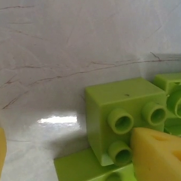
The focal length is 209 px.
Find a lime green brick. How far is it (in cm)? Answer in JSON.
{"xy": [127, 115], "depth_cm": 8.3}
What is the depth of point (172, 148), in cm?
6.9
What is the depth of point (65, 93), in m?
0.10
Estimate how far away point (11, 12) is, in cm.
8.4
